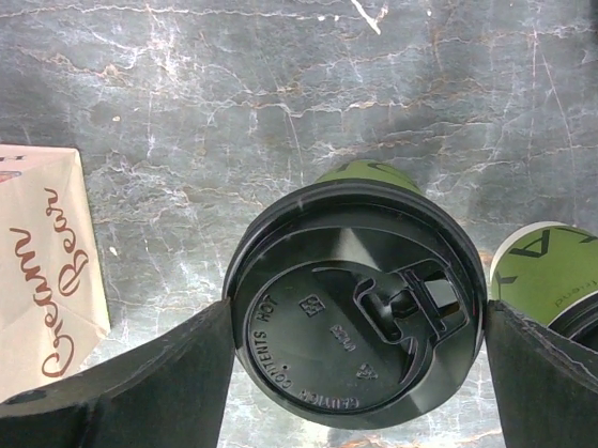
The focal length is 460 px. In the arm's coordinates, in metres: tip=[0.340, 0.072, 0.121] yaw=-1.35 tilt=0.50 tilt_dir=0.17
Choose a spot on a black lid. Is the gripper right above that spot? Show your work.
Black lid: pixel (356, 291)
Spot straight below the gripper: (360, 310)
Error right in the picture ≈ -0.001 m
Error up in the picture ≈ 0.012 m
Picture right, in the arm's axes = (cos(yaw), sin(yaw)) = (cos(-1.35), sin(-1.35)) = (0.219, -0.976)
Picture up, in the arm's axes = (-sin(yaw), cos(yaw)) = (0.976, 0.219)
Move = error right * picture right + error up * picture up = -0.001 * (0.219, -0.976) + 0.012 * (0.976, 0.219) = (0.011, 0.004) m
Goal = tip + move = (0.340, 0.072) + (0.011, 0.004) = (0.351, 0.076) m
Length of the move = sqrt(0.011^2 + 0.004^2) = 0.012 m
Lined up (within 0.02 m)? 0.012 < 0.02, so yes
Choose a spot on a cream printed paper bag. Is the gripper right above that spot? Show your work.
Cream printed paper bag: pixel (10, 304)
Spot straight below the gripper: (360, 310)
Error right in the picture ≈ -0.146 m
Error up in the picture ≈ -0.017 m
Picture right, in the arm's axes = (cos(yaw), sin(yaw)) = (cos(-1.35), sin(-1.35)) = (0.219, -0.976)
Picture up, in the arm's axes = (-sin(yaw), cos(yaw)) = (0.976, 0.219)
Move = error right * picture right + error up * picture up = -0.146 * (0.219, -0.976) + (-0.017) * (0.976, 0.219) = (-0.049, 0.139) m
Goal = tip + move = (0.340, 0.072) + (-0.049, 0.139) = (0.291, 0.211) m
Length of the move = sqrt((-0.049)^2 + 0.139^2) = 0.147 m
Lined up (within 0.02 m)? 0.147 >= 0.02, so no
